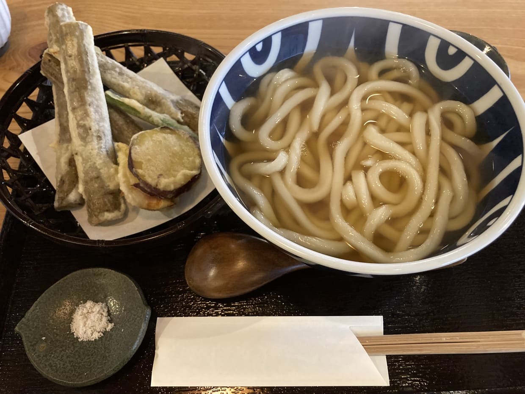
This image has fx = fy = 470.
The width of the green ceramic dish is 7.8 centimeters.
The width of the wooden spoon at (239, 264) is 3.7 centimeters.
The width of the burdock tempura stick at (89, 124) is 2.6 centimeters.
Between the burdock tempura stick at (89, 124) and the wooden spoon at (239, 264), the one that would be longer end to end is the wooden spoon.
